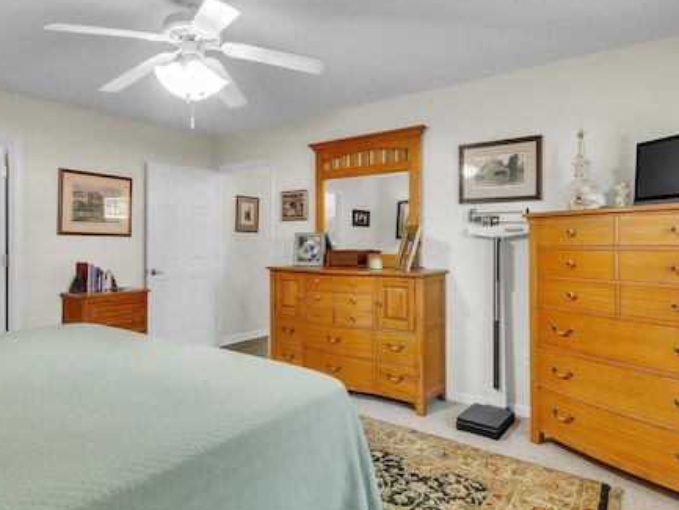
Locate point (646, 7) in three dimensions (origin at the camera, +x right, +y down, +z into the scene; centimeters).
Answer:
(159, -130, 246)

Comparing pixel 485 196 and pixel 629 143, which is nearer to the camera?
pixel 629 143

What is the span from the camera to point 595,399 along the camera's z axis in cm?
261

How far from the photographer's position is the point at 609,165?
3043 mm

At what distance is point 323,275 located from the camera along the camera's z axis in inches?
149

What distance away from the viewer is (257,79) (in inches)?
132

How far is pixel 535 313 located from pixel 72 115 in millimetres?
4093

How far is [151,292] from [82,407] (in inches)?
136

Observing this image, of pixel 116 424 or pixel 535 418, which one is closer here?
pixel 116 424

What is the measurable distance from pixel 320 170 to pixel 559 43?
2177 mm

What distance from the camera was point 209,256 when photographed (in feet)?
17.2

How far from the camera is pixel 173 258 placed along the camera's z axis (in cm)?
483

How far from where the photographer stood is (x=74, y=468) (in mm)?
990

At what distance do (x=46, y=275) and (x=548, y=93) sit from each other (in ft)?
13.9

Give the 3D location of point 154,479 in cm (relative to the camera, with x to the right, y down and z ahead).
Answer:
(-42, 50, 102)

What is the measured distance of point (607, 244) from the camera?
8.32ft

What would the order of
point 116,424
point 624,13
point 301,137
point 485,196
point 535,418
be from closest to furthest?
point 116,424
point 624,13
point 535,418
point 485,196
point 301,137

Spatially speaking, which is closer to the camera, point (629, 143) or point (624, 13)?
point (624, 13)

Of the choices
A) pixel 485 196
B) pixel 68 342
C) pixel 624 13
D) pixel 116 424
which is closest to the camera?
pixel 116 424

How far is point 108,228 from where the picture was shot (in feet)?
14.0

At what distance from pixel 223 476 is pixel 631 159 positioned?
9.87 ft

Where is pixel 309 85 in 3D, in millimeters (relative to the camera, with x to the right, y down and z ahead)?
(-241, -1322, 3501)

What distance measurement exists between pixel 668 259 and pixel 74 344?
287cm
